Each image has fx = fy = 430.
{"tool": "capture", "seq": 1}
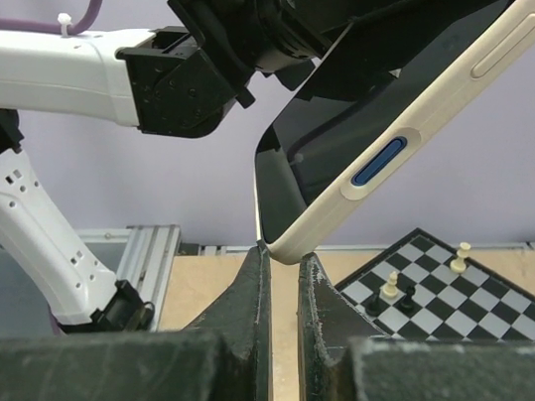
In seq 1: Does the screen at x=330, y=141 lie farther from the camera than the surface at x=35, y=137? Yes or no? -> No
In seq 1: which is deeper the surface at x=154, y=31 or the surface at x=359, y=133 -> The surface at x=154, y=31
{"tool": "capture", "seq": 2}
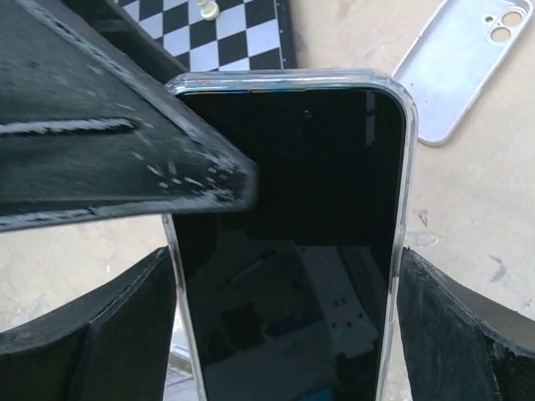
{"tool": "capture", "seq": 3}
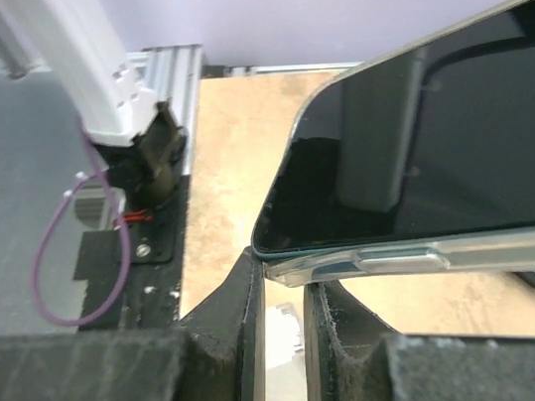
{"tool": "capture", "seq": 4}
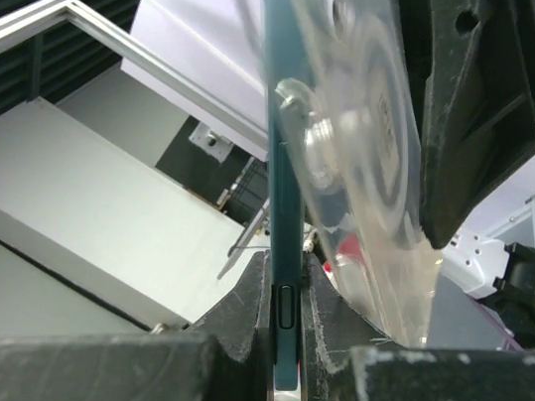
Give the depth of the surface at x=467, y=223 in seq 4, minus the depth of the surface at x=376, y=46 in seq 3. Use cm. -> 11.4 cm
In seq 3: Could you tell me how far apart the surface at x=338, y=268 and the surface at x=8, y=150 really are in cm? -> 66.6 cm
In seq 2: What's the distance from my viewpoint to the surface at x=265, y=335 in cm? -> 15.5 cm
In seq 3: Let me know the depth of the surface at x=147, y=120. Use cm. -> 44.2 cm
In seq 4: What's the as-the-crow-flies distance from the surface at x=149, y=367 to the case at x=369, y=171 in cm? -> 9.8 cm
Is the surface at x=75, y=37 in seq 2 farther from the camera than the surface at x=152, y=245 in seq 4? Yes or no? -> No
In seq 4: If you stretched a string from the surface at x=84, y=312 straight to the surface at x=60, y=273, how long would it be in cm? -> 30.6 cm
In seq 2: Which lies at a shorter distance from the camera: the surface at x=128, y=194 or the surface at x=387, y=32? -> The surface at x=128, y=194
